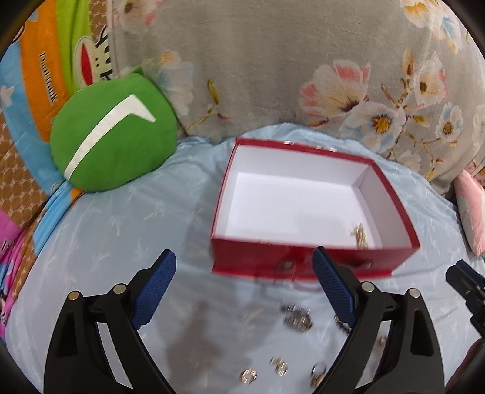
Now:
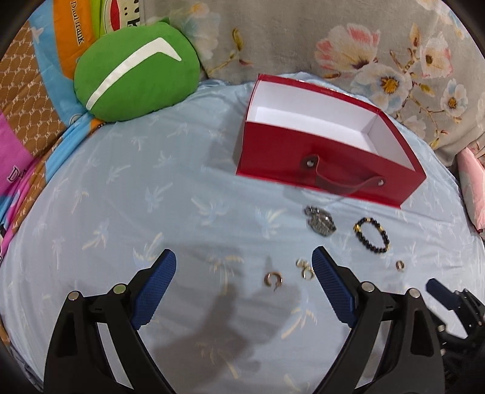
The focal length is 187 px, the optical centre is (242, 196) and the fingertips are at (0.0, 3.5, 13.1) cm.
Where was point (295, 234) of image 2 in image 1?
[270, 334]
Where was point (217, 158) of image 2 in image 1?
[193, 251]
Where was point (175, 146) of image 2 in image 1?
[151, 234]
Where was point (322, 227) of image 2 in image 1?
[299, 326]
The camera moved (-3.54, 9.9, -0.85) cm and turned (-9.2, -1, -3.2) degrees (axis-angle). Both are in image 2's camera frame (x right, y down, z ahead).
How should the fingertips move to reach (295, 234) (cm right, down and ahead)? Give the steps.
In image 1: (270, 334)
Lens distortion: too large to triangulate
Depth ~ 22.4 cm
Right of the camera ~ 6.6 cm
Down from the camera ~ 4.7 cm
From the fingertips = (right, down, depth) - fingertips = (6.6, 4.7, 22.4) - (0.0, 3.5, 13.1) = (6.6, 1.2, 9.3) cm
Is that point where the fingertips would close? no
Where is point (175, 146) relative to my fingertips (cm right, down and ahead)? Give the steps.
In image 1: (151, 234)
Lens distortion: too large to triangulate
Depth ~ 31.6 cm
Right of the camera ~ -12.2 cm
Down from the camera ~ -9.1 cm
From the fingertips = (right, down, depth) - fingertips = (-12.2, -9.1, 31.6) - (0.0, 3.5, 13.1) = (-12.2, -12.6, 18.5) cm
Is that point where the fingertips would close? no
